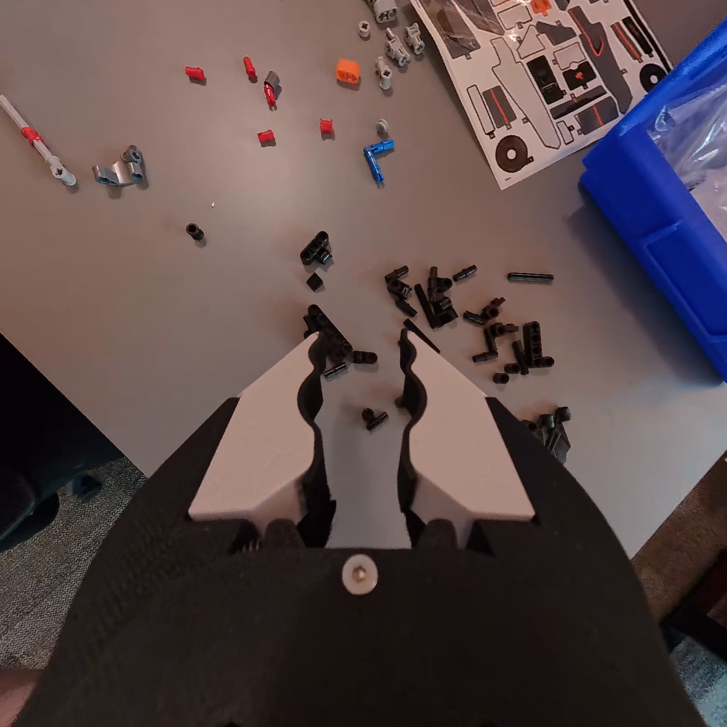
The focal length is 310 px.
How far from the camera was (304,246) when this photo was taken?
0.200m

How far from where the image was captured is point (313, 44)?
20.4 cm

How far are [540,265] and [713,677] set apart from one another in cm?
170.7

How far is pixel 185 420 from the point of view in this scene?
0.625 ft

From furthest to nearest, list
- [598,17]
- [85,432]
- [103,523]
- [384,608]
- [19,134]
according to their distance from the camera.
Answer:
1. [103,523]
2. [85,432]
3. [598,17]
4. [19,134]
5. [384,608]

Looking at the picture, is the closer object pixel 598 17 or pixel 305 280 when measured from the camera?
pixel 305 280

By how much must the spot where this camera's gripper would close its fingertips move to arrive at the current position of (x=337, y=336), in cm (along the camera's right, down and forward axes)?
(-1.7, -0.2, 4.0)

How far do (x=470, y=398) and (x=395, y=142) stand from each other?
0.198 metres

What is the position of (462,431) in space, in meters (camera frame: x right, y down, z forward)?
(0.026, 0.018, 0.081)

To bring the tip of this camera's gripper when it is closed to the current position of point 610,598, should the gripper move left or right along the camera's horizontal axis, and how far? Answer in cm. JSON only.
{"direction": "right", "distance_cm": 4.0}

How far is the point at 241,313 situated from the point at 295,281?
40 millimetres

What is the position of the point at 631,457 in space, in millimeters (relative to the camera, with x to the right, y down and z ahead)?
(188, 66, 214)

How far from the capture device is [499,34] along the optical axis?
0.210m

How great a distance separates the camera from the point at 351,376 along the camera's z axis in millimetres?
200

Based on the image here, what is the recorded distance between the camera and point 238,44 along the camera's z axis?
20.0 centimetres

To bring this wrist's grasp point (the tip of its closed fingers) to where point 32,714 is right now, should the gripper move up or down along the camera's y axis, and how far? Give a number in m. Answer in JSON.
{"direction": "down", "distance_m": 0.060}

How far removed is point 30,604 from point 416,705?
55.34 inches

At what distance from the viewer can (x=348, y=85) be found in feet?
0.674

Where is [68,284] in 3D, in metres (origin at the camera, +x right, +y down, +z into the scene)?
(-0.181, -0.048, 0.187)

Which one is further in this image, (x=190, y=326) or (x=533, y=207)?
(x=533, y=207)

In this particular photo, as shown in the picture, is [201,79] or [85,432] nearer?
[201,79]

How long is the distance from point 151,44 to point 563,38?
280 mm

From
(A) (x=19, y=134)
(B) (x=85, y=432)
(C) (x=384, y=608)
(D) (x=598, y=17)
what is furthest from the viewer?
(B) (x=85, y=432)

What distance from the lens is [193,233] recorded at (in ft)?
0.610

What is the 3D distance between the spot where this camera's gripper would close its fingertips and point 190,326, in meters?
0.117

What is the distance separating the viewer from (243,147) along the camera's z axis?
19.9 centimetres

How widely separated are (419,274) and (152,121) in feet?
0.645
